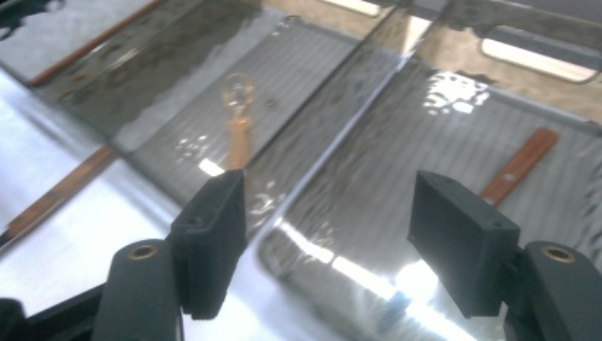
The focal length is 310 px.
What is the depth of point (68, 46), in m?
0.36
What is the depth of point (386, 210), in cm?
23.4
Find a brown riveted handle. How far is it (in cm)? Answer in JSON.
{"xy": [520, 165], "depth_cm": 23.1}
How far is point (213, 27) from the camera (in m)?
0.33
